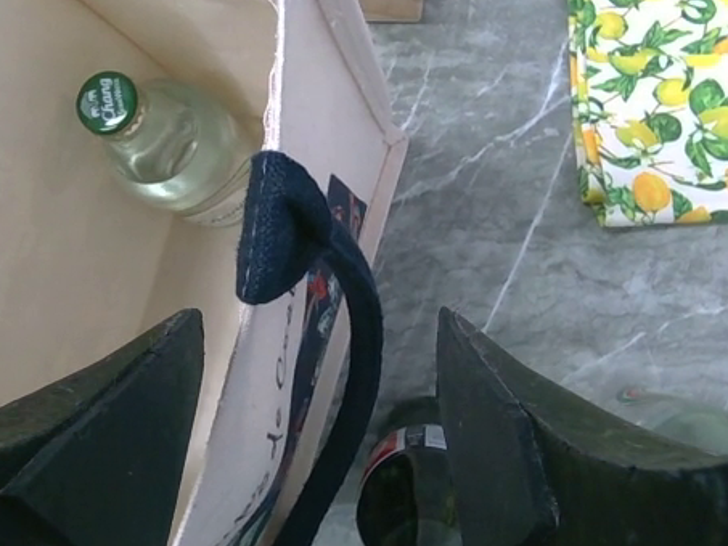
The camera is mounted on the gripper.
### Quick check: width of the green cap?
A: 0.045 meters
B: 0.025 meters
B

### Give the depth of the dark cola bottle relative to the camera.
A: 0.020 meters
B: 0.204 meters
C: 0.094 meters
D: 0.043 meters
B

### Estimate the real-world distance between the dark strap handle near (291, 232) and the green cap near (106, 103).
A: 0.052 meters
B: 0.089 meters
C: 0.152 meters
C

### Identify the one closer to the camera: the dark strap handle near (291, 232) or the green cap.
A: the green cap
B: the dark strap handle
B

